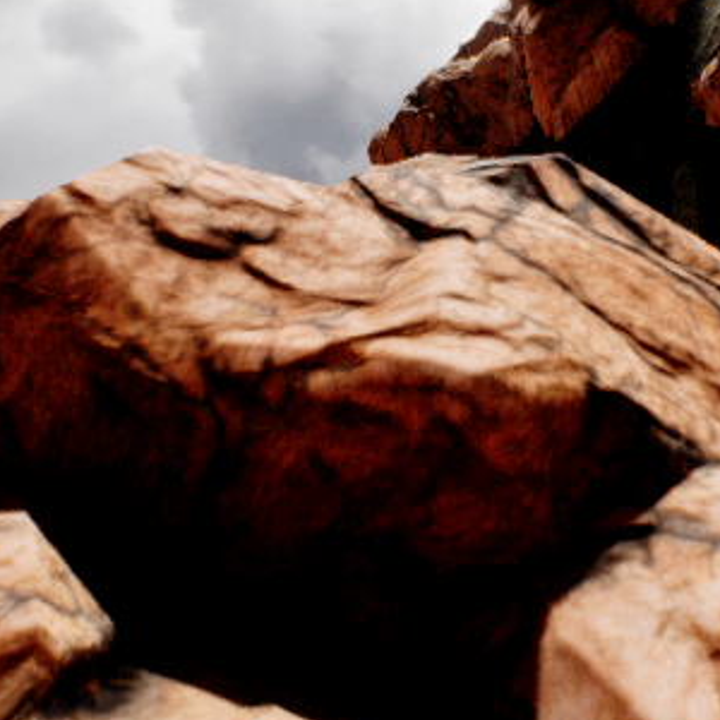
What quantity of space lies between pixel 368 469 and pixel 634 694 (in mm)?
2498

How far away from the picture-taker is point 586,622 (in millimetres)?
5640

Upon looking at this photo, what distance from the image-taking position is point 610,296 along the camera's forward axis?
8919 millimetres

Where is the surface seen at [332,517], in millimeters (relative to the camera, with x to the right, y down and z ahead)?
(-208, 1289, 6730)

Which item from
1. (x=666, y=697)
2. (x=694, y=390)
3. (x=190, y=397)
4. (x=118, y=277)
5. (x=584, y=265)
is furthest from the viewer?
(x=584, y=265)

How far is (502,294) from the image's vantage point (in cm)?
774

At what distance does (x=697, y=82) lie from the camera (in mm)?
27039

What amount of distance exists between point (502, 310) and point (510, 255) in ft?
4.44

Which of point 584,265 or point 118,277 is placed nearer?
point 118,277

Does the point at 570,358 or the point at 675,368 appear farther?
the point at 675,368

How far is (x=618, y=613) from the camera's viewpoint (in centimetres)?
564

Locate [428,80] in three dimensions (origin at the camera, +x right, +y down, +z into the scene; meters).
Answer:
(5.74, -23.31, 61.12)

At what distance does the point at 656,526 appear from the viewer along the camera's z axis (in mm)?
6260

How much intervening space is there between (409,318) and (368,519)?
1883 mm

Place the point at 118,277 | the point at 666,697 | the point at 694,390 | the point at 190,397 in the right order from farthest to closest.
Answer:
the point at 694,390 → the point at 118,277 → the point at 190,397 → the point at 666,697

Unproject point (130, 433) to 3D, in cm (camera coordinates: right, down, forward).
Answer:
(-200, 60, 708)

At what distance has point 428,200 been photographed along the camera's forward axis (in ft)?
32.5

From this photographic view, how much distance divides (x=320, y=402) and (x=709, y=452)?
145 inches

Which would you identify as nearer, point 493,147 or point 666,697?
point 666,697

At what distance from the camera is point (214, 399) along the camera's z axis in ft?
22.6

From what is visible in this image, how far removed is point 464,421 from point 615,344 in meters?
2.47

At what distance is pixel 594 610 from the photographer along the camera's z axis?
18.7 ft

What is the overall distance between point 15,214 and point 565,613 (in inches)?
241
